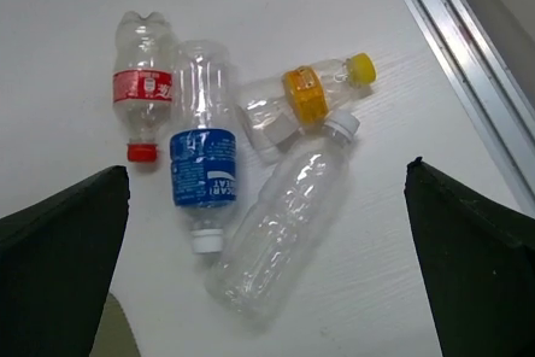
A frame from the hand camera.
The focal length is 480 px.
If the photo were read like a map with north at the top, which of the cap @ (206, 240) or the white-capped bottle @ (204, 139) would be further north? The white-capped bottle.
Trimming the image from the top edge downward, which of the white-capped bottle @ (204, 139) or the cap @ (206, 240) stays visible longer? The cap.
